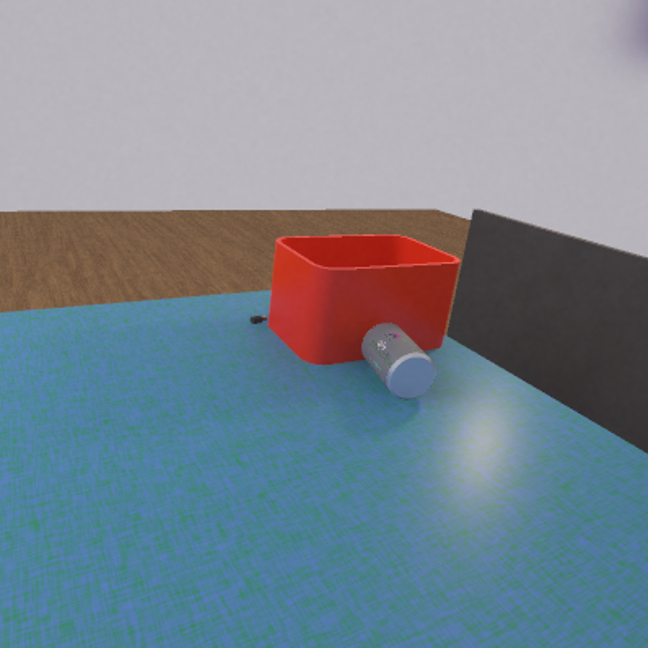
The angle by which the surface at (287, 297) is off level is 90 deg.
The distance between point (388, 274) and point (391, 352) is 0.135 metres.
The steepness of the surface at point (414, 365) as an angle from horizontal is 88 deg.
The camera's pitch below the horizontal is 23 deg.
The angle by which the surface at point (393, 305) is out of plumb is 0 deg.
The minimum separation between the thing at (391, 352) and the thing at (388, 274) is 0.012 metres.
